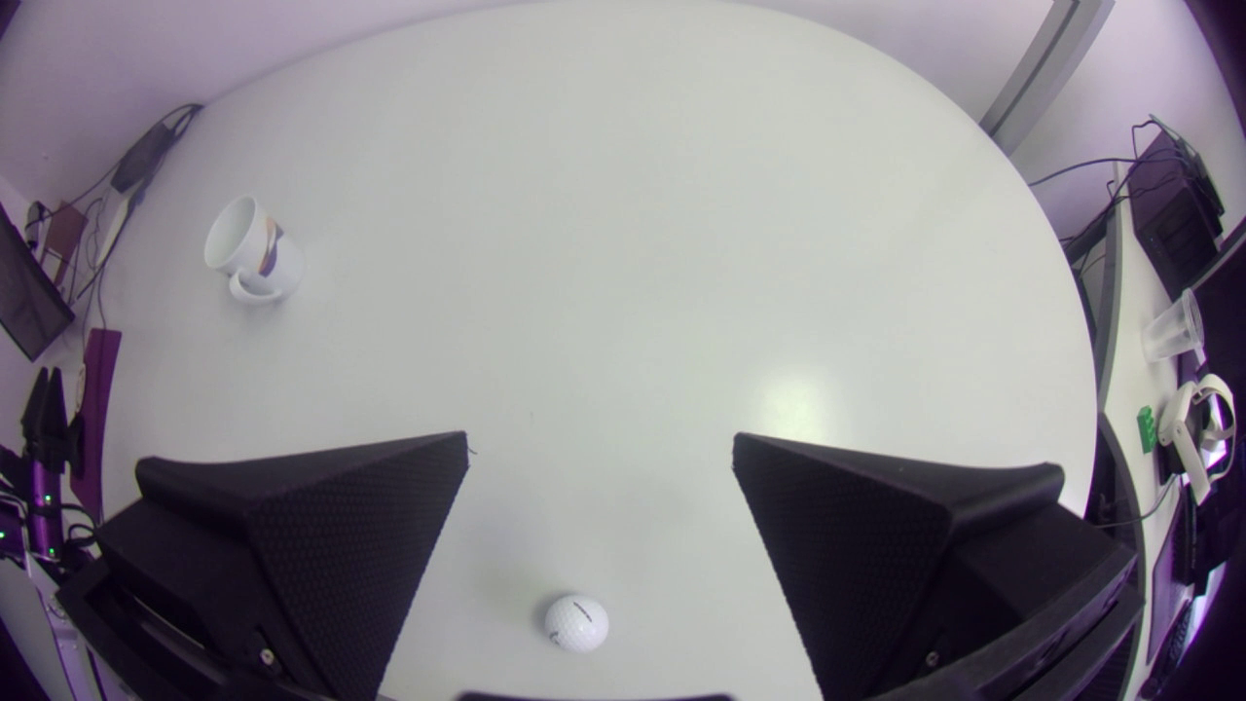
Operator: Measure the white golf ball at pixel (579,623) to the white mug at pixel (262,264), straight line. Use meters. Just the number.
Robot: 0.409
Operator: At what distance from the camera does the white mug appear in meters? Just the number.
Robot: 0.329
